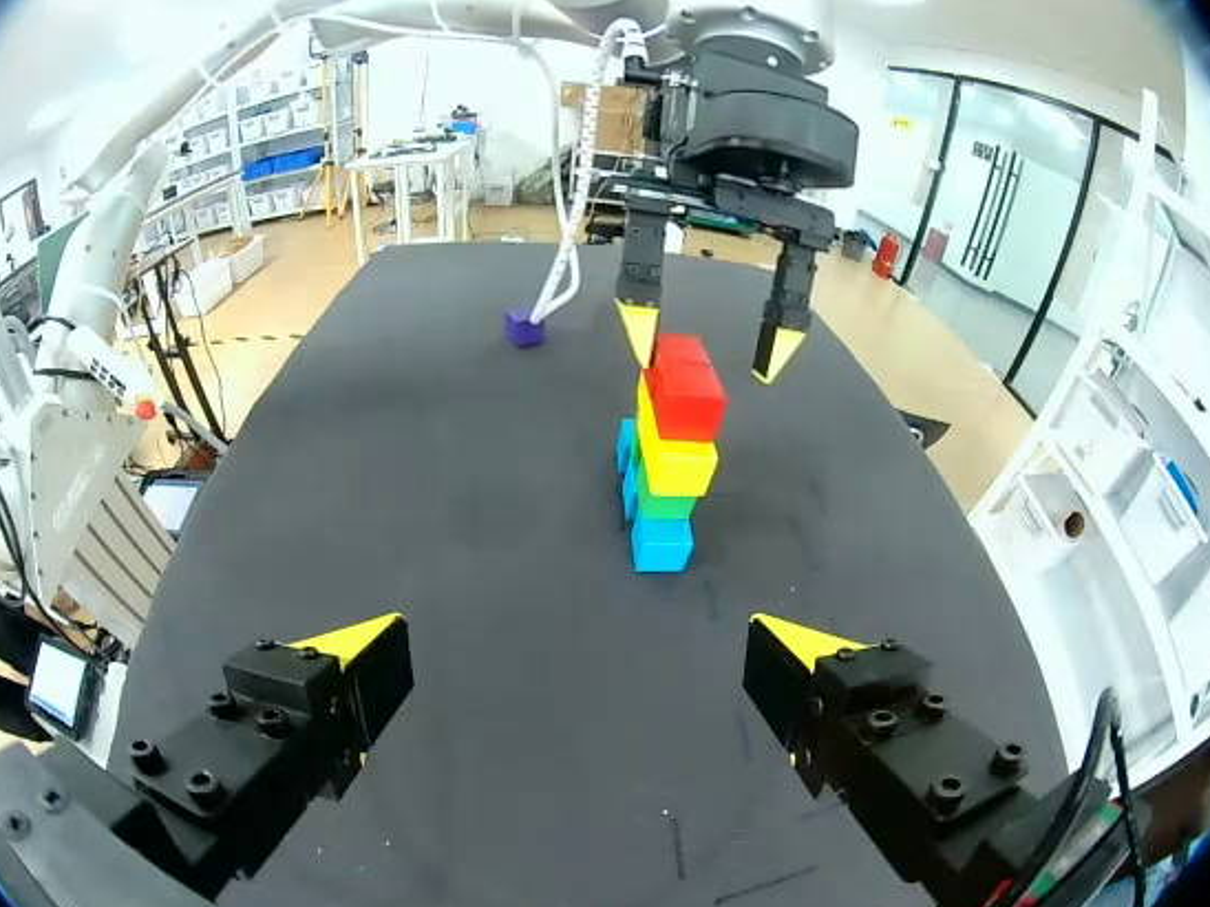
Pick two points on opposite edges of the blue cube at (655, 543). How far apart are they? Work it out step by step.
Physical size ~ 3.5 cm
Opposite edges: (632, 543), (692, 543)
Apparent size = 692 - 632 = 60 px
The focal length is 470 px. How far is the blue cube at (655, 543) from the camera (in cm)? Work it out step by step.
Distance from the camera = focal length * physical size / apparent size = 470 * 3.5 / 60 = 27.4 cm
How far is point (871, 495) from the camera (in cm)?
35.6
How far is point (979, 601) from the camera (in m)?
0.278
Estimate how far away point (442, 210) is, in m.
2.289
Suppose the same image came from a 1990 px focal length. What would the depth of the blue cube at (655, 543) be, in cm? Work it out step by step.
Distance from the camera = focal length * physical size / apparent size = 1990 * 3.5 / 60 = 116.1 cm
